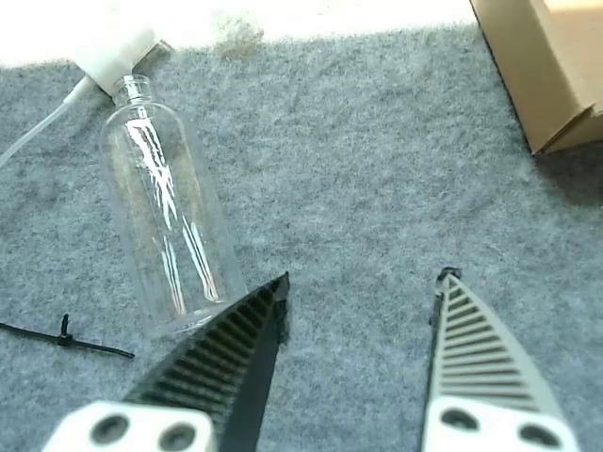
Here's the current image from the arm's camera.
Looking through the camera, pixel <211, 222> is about 19.5 centimetres away.
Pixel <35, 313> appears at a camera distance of 19.9 centimetres.
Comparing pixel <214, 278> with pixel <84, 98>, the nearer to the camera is pixel <214, 278>.
